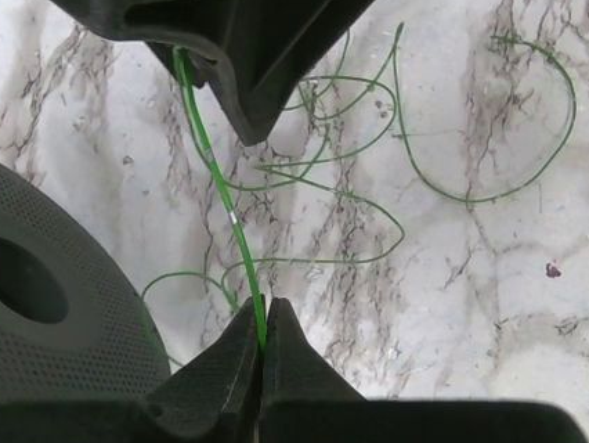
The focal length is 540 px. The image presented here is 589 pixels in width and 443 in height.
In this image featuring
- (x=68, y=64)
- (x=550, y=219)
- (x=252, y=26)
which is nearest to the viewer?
(x=252, y=26)

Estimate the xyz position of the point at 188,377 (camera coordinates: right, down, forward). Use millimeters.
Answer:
(-18, 26, 89)

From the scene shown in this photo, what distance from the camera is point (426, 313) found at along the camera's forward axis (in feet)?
1.076

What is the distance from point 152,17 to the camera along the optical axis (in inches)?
4.02

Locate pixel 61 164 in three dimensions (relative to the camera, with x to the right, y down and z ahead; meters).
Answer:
(-0.160, -0.039, 0.373)

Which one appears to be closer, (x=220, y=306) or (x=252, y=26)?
(x=252, y=26)

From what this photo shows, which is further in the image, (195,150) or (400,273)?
(195,150)

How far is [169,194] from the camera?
0.359 m

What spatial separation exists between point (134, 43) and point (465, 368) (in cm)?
30.1

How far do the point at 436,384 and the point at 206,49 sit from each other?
264 mm

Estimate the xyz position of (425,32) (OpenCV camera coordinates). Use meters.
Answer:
(0.081, -0.117, 0.341)

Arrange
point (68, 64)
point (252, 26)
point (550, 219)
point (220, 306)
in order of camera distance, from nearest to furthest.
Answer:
point (252, 26)
point (550, 219)
point (220, 306)
point (68, 64)

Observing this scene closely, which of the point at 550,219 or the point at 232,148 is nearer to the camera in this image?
the point at 550,219

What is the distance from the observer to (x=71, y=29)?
378mm

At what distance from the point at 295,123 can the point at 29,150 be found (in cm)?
18.7

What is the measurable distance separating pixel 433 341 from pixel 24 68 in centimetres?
33.3

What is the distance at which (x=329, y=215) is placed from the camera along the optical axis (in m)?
0.341

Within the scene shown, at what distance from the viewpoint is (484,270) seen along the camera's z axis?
0.325 meters

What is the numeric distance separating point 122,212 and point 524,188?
256mm

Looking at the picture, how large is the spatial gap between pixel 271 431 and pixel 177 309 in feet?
1.089

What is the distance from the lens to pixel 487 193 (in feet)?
1.075

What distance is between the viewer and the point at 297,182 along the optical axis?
0.346m

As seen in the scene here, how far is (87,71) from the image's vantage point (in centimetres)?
37.4
